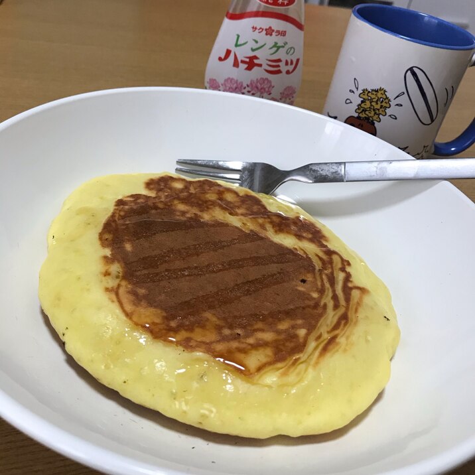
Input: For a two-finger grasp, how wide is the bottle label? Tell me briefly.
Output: The bottle label has a width of 5.7 cm.
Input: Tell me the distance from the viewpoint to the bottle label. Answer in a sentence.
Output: From the lens, the bottle label is about 42.5 cm away.
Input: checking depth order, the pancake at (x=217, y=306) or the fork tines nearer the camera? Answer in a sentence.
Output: Between the pancake at (x=217, y=306) and the fork tines, the one closer to the camera is the pancake.
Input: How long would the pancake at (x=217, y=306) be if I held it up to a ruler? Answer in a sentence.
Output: The longest side of the pancake at (x=217, y=306) is approximately 16.5 cm.
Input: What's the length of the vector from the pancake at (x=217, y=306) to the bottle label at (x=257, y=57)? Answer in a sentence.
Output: The vector from the pancake at (x=217, y=306) to the bottle label at (x=257, y=57) has a length of 18.1 cm.
